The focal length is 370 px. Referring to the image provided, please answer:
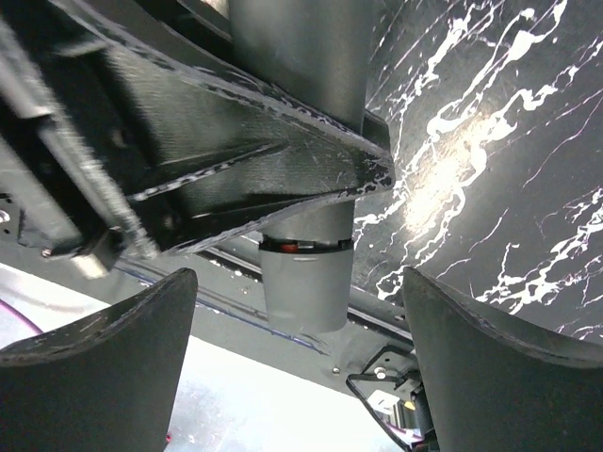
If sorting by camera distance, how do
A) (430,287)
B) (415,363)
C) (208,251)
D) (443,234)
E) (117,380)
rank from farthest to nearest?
(415,363) → (208,251) → (443,234) → (430,287) → (117,380)

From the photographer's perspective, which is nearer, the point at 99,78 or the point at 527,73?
the point at 99,78

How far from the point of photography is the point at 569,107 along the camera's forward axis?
0.282 m

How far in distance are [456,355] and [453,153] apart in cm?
24.6

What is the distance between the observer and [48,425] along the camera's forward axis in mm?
64

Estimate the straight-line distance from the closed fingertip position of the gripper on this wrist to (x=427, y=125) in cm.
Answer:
20.6

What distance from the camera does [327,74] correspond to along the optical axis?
0.100 meters

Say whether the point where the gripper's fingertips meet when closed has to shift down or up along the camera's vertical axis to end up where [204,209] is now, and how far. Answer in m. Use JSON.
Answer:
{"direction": "up", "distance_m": 0.026}

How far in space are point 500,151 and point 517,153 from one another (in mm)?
15

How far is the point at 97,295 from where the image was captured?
41.7cm

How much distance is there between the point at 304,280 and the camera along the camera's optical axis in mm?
152

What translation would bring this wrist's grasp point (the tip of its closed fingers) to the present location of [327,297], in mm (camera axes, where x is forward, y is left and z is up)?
(12, -11, -10)

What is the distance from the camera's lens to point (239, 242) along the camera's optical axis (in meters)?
0.377

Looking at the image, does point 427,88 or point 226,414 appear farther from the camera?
point 226,414

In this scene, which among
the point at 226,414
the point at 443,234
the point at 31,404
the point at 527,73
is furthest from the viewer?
the point at 226,414

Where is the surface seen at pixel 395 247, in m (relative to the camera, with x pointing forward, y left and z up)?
(0.361, -0.088, -0.017)

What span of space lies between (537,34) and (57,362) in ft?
1.074

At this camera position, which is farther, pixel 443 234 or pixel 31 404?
pixel 443 234

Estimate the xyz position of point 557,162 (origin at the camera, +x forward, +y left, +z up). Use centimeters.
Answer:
(30.5, -21.1, 5.7)

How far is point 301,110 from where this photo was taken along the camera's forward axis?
101 mm

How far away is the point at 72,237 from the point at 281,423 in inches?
19.95

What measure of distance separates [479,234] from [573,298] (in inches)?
5.41

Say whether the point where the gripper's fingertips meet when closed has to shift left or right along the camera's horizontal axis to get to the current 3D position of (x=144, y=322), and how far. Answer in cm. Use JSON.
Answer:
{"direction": "left", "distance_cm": 4.2}

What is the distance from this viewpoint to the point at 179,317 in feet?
0.418

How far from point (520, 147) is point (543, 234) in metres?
0.096

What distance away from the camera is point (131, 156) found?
4.19 inches

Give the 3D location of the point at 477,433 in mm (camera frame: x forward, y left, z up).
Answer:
(87, -41, -49)
